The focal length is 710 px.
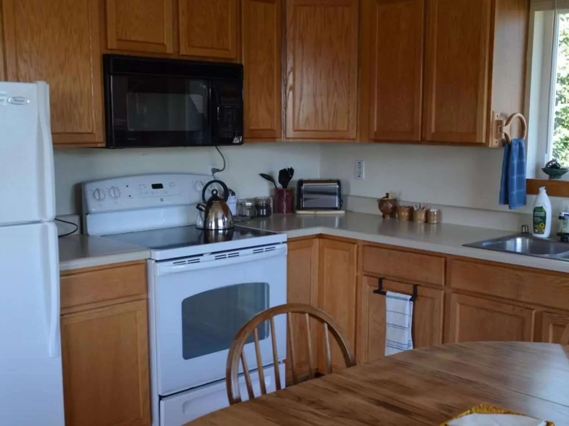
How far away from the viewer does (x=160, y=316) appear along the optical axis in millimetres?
3047

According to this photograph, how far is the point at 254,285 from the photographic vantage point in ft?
11.3

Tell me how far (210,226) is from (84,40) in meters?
1.03

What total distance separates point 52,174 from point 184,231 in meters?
1.11

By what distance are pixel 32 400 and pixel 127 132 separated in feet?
4.06

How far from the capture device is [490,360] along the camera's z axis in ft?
6.04

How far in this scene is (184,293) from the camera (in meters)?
3.12

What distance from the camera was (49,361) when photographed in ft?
8.65

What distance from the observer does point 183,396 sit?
316 centimetres

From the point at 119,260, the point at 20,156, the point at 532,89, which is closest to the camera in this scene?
the point at 20,156

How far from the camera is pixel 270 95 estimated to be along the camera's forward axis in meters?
3.82

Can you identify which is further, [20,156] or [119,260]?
[119,260]

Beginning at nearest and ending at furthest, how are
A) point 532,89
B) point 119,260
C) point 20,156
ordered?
point 20,156 < point 119,260 < point 532,89

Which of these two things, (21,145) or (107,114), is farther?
(107,114)

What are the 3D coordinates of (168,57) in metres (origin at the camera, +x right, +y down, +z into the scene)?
(-0.54, -0.73, 3.39)

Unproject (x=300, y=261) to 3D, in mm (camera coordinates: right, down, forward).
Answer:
(85, 251, 3659)

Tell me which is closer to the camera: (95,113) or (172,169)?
(95,113)

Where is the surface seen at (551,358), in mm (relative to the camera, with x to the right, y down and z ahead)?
(708, 386, 1852)

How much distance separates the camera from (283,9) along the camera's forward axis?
3824 mm

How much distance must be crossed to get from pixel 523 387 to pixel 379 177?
261 cm

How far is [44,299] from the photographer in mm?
2586

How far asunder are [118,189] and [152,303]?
2.32 ft

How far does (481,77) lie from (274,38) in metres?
1.12
